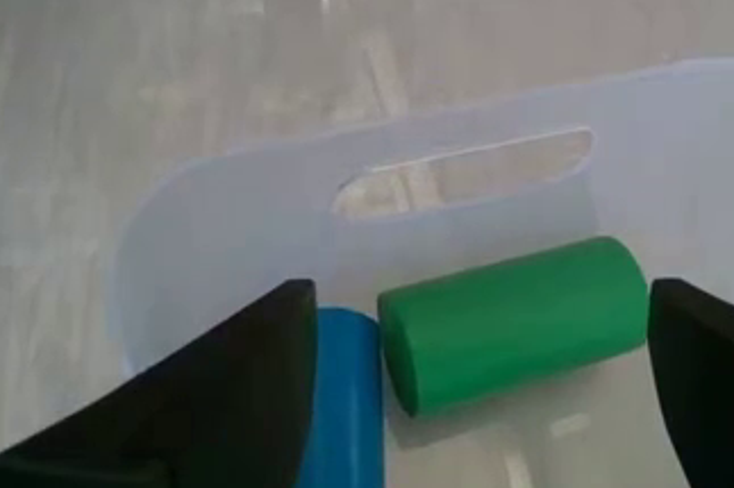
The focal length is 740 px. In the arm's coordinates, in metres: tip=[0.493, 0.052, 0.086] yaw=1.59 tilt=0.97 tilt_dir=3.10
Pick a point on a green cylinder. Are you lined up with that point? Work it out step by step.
Green cylinder: at (487, 327)
Going straight down, the gripper lands at: (419, 478)
Offset right in the picture ≈ 0.011 m
Offset up in the picture ≈ 0.024 m
Picture right, in the arm's axes = (cos(yaw), sin(yaw)) = (cos(1.59), sin(1.59)) = (-0.019, 1.000)
Picture up, in the arm's axes = (-sin(yaw), cos(yaw)) = (-1.000, -0.019)
Move = offset right × picture right + offset up × picture up = 0.011 × (-0.019, 1.000) + 0.024 × (-1.000, -0.019) = (-0.024, 0.011) m
New position = tip + move = (0.493, 0.052) + (-0.024, 0.011) = (0.469, 0.063) m
Distance to move = √((-0.024)² + 0.011²) = 0.026 m
Lined up (within 0.02 m)? 0.026 ≥ 0.02, so no
